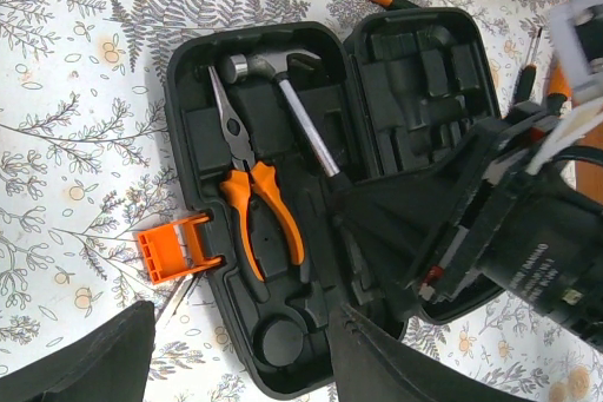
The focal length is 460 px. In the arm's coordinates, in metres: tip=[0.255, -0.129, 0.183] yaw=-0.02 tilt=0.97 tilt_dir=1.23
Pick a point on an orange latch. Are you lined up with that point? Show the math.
Orange latch: pixel (166, 262)
Going straight down, the gripper lands at: (134, 286)
Gap right in the picture ≈ 0.019 m
Gap up in the picture ≈ 0.016 m
Picture right, in the arm's axes = (cos(yaw), sin(yaw)) = (cos(-0.02), sin(-0.02)) = (1.000, -0.020)
Picture up, in the arm's axes = (-sin(yaw), cos(yaw)) = (0.020, 1.000)
Move = gap right * picture right + gap up * picture up = 0.019 * (1.000, -0.020) + 0.016 * (0.020, 1.000) = (0.019, 0.016) m
New position = tip + move = (0.255, -0.129) + (0.019, 0.016) = (0.274, -0.113) m
Distance to move = sqrt(0.019^2 + 0.016^2) = 0.025 m
Lined up (within 0.02 m)? 0.025 >= 0.02, so no
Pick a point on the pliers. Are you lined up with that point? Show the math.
Pliers: pixel (254, 176)
Going straight down, the gripper lands at: (134, 286)
Gap right in the picture ≈ 0.075 m
Gap up in the picture ≈ 0.076 m
Picture right, in the arm's axes = (cos(yaw), sin(yaw)) = (cos(-0.02), sin(-0.02)) = (1.000, -0.020)
Picture up, in the arm's axes = (-sin(yaw), cos(yaw)) = (0.020, 1.000)
Move = gap right * picture right + gap up * picture up = 0.075 * (1.000, -0.020) + 0.076 * (0.020, 1.000) = (0.077, 0.074) m
New position = tip + move = (0.255, -0.129) + (0.077, 0.074) = (0.332, -0.055) m
Distance to move = sqrt(0.077^2 + 0.074^2) = 0.107 m
Lined up (within 0.02 m)? 0.107 >= 0.02, so no
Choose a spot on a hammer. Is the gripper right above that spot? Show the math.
Hammer: pixel (267, 64)
Going straight down, the gripper lands at: (134, 286)
Gap right in the picture ≈ 0.081 m
Gap up in the picture ≈ 0.153 m
Picture right, in the arm's axes = (cos(yaw), sin(yaw)) = (cos(-0.02), sin(-0.02)) = (1.000, -0.020)
Picture up, in the arm's axes = (-sin(yaw), cos(yaw)) = (0.020, 1.000)
Move = gap right * picture right + gap up * picture up = 0.081 * (1.000, -0.020) + 0.153 * (0.020, 1.000) = (0.084, 0.151) m
New position = tip + move = (0.255, -0.129) + (0.084, 0.151) = (0.339, 0.022) m
Distance to move = sqrt(0.084^2 + 0.151^2) = 0.173 m
Lined up (within 0.02 m)? 0.173 >= 0.02, so no
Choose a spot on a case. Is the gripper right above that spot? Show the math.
Case: pixel (393, 94)
Going straight down, the gripper lands at: (134, 286)
Gap right in the picture ≈ 0.209 m
Gap up in the picture ≈ 0.158 m
Picture right, in the arm's axes = (cos(yaw), sin(yaw)) = (cos(-0.02), sin(-0.02)) = (1.000, -0.020)
Picture up, in the arm's axes = (-sin(yaw), cos(yaw)) = (0.020, 1.000)
Move = gap right * picture right + gap up * picture up = 0.209 * (1.000, -0.020) + 0.158 * (0.020, 1.000) = (0.212, 0.154) m
New position = tip + move = (0.255, -0.129) + (0.212, 0.154) = (0.467, 0.025) m
Distance to move = sqrt(0.212^2 + 0.154^2) = 0.262 m
Lined up (within 0.02 m)? 0.262 >= 0.02, so no
